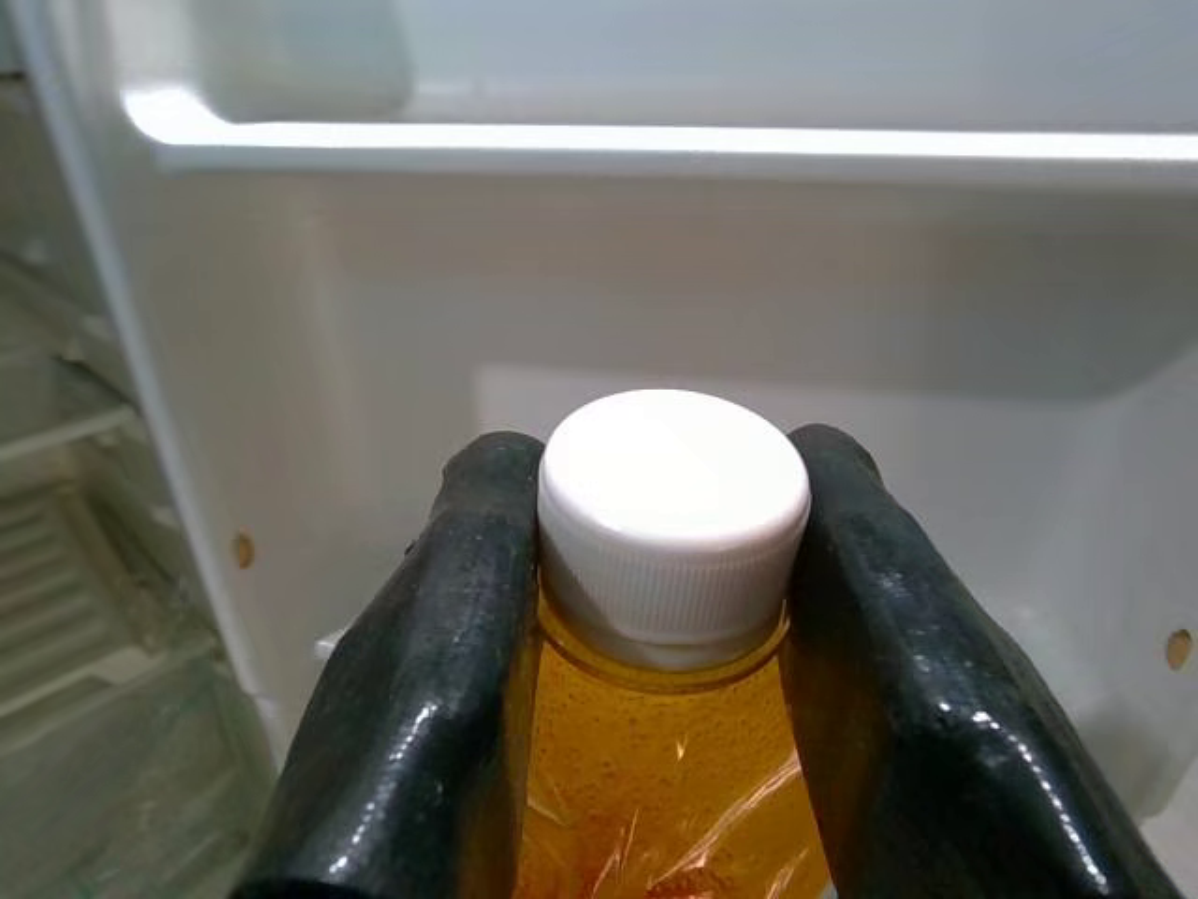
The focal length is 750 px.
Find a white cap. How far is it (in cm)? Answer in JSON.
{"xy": [676, 497], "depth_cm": 7.2}
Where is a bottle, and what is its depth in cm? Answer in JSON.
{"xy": [667, 791], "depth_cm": 9.0}
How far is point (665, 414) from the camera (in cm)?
8.5
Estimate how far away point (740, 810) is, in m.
0.093
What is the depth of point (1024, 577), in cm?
28.7
